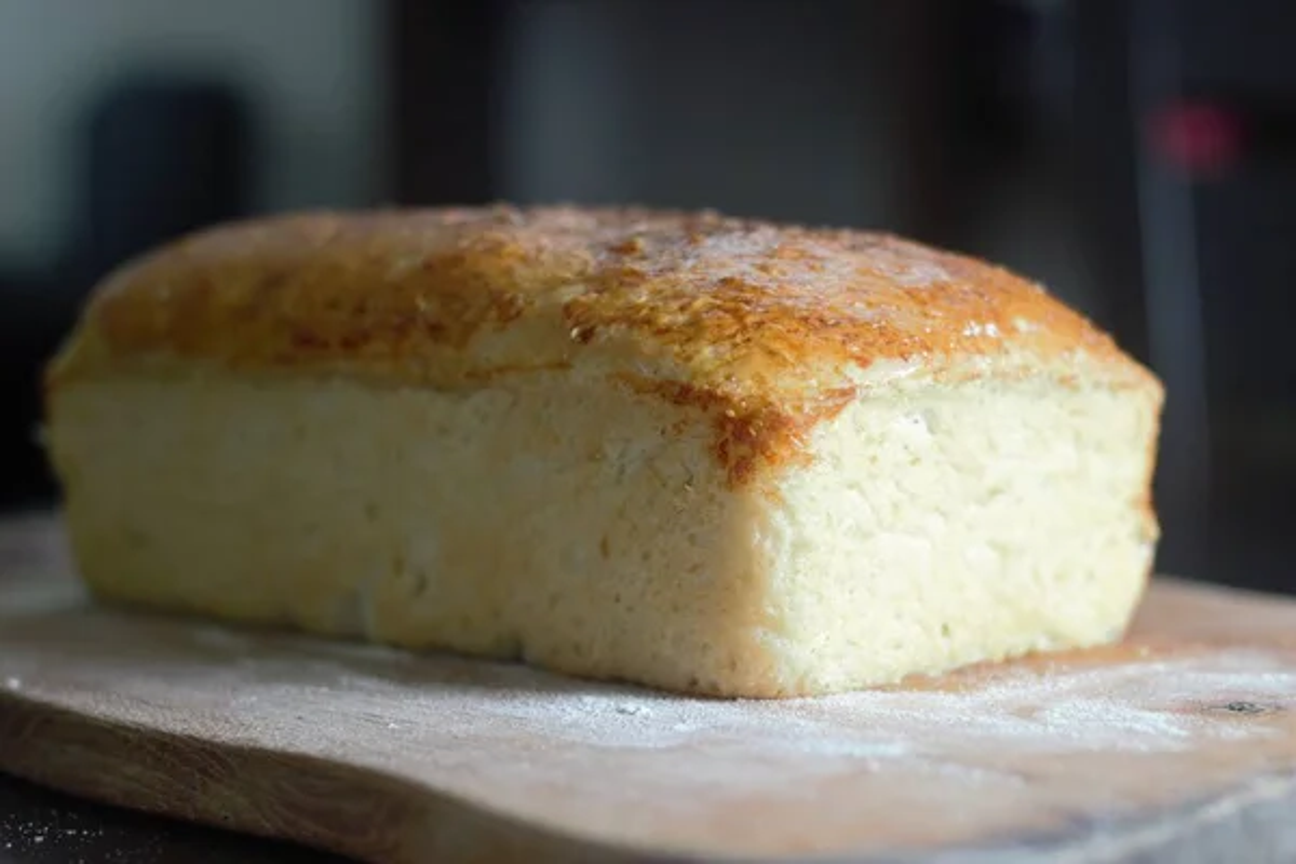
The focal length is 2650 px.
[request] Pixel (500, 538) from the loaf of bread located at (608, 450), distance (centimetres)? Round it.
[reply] 4
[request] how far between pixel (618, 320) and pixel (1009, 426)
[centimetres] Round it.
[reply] 9
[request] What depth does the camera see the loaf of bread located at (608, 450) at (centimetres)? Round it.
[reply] 56
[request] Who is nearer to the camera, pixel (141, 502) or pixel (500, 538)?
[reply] pixel (500, 538)
